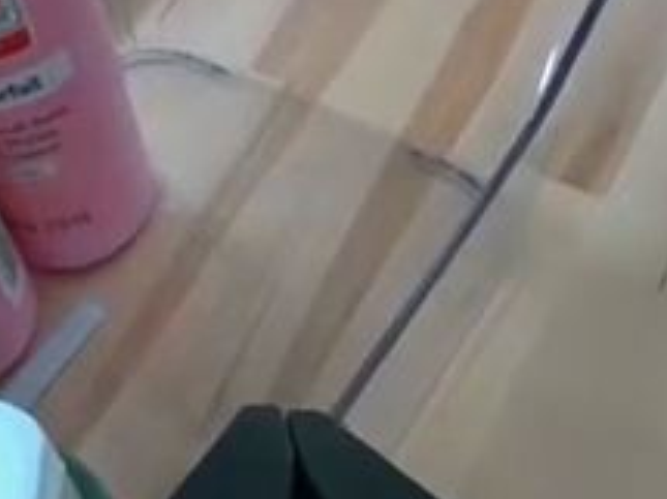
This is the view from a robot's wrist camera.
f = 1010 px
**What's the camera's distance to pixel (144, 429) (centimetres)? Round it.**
approx. 26 centimetres

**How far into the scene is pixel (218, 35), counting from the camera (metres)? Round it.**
approx. 0.34 metres

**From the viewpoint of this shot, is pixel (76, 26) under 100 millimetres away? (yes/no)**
no

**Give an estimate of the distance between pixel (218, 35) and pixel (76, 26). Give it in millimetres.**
approx. 114 millimetres

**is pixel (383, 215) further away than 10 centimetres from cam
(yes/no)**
yes

